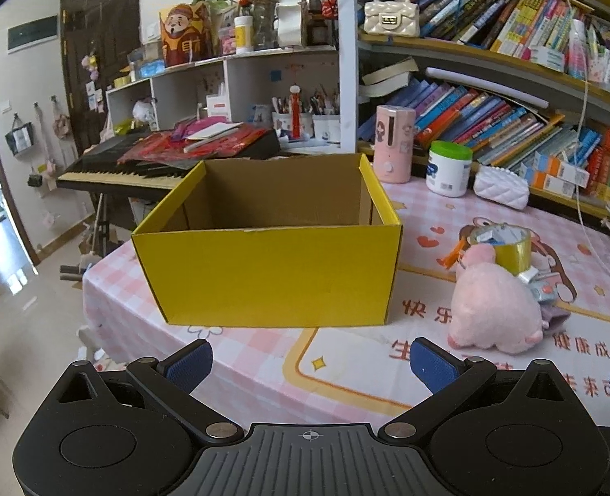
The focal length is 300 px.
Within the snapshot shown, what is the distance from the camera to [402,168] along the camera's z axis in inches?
24.41

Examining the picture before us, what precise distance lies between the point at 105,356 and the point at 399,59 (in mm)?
1533

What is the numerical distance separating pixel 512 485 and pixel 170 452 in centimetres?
6.8

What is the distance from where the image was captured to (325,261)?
264mm

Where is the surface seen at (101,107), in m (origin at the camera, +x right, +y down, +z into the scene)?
(-1.379, -0.975, 1.574)

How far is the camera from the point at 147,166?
0.70 meters

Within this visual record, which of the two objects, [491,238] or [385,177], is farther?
[385,177]

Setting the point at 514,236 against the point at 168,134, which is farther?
the point at 168,134

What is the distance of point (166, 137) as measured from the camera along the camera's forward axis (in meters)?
0.84

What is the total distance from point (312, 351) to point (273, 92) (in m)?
1.03

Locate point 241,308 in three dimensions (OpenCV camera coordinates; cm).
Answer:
(-6.4, 6.0, 29.5)

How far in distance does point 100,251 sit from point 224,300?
1.37 metres

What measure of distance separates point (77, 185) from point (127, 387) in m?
1.15

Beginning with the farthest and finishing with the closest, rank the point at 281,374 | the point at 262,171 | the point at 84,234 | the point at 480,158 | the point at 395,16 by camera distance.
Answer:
the point at 84,234, the point at 480,158, the point at 395,16, the point at 262,171, the point at 281,374

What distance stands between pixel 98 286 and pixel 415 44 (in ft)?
2.52

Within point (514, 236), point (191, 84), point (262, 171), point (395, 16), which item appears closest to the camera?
point (514, 236)

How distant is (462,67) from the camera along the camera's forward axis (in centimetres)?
59.6

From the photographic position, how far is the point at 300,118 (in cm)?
93.5

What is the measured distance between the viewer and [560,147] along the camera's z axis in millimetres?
528

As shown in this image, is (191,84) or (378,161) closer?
(378,161)

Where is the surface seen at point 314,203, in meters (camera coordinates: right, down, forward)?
(0.014, -0.069, 0.467)

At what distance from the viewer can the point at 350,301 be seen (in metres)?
0.29

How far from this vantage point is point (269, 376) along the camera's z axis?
26.1 centimetres
